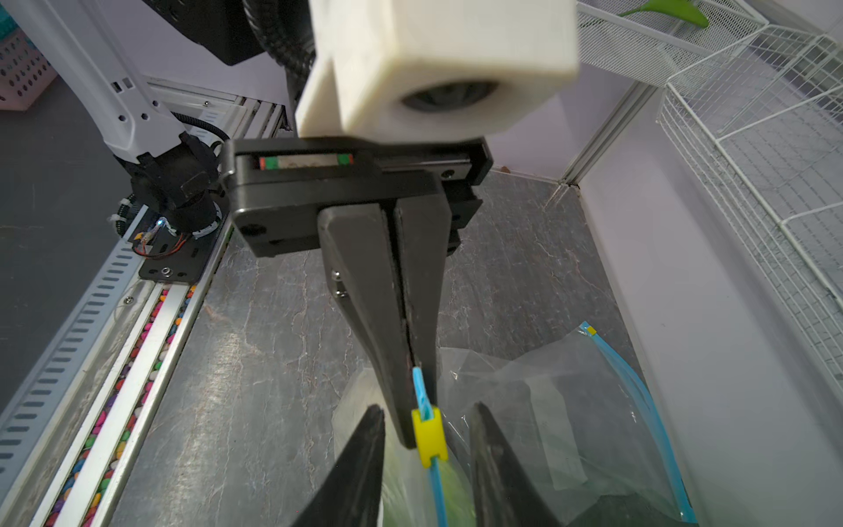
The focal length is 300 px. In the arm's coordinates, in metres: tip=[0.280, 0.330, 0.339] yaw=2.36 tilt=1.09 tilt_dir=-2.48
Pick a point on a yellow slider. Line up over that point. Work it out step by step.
Yellow slider: at (429, 438)
Spot straight below the gripper: (424, 425)
Gap right in the image ≈ 0.001 m
Gap up in the image ≈ -0.003 m
Image right, in the arm's axes = (cos(yaw), sin(yaw)) = (cos(2.36), sin(2.36)) = (-0.710, 0.704)
Image up, in the arm's axes = (-sin(yaw), cos(yaw)) = (-0.704, -0.710)
Move = gap right · image right + gap up · image up = 0.001 · (-0.710, 0.704) + (-0.003) · (-0.704, -0.710) = (0.001, 0.003) m
New position = tip + move = (0.280, 0.330) + (0.001, 0.003) = (0.281, 0.333) m
Length of the move = √(0.001² + 0.003²) = 0.003 m
Lined up before the move (within 0.02 m)? 0.003 < 0.02, so yes
